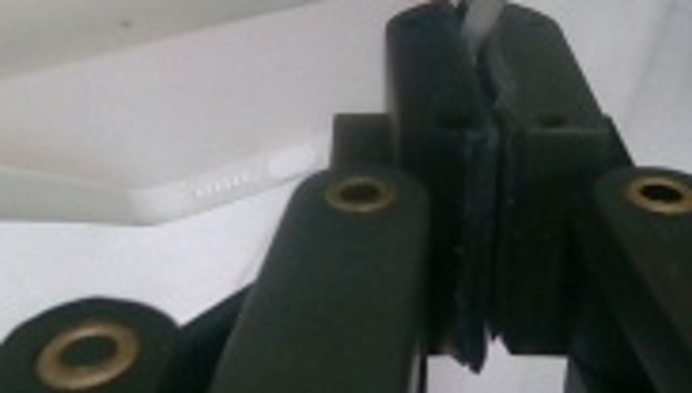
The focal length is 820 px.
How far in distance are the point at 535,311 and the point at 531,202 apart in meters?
0.012

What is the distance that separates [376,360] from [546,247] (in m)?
0.033

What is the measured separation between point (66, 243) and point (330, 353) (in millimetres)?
216

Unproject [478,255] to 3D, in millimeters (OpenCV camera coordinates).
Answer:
(15, 6, 90)

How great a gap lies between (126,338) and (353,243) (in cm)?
2.1

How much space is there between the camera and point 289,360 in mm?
62

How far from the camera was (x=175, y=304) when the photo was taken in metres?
0.254

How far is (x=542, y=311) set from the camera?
0.293 feet

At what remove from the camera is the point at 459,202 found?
88 mm

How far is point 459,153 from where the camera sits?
0.087 meters

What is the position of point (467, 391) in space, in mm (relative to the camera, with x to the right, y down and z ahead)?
(37, 59, 251)

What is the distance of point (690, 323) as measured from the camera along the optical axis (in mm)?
62

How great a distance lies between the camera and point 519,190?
0.086 m

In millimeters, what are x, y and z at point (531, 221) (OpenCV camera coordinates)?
(20, 3, 87)

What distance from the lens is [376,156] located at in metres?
0.096

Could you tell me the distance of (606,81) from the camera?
1.011 ft
